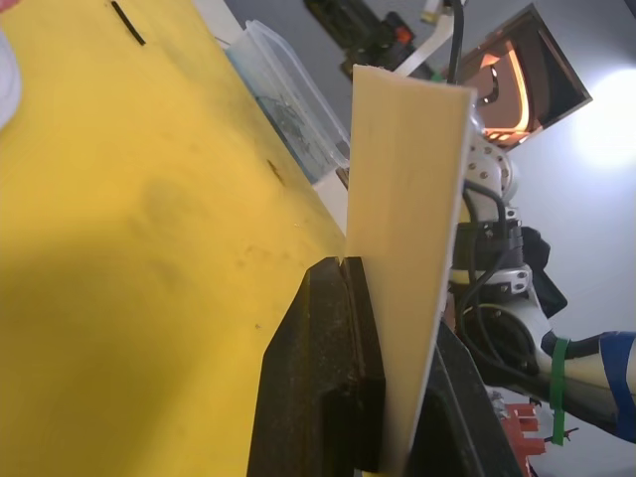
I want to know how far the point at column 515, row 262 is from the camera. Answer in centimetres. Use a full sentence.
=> The distance from the camera to the point at column 515, row 262 is 33.4 centimetres.
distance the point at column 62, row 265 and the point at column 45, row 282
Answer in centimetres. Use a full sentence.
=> The distance from the point at column 62, row 265 to the point at column 45, row 282 is 1.0 centimetres.
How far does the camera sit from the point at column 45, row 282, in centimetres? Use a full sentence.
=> The depth of the point at column 45, row 282 is 12.4 centimetres.
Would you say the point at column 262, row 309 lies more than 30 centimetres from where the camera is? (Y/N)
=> N
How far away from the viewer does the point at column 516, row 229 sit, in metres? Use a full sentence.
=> Relative to the camera, the point at column 516, row 229 sits at a depth of 0.328 metres.
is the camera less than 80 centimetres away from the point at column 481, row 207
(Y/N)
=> Y
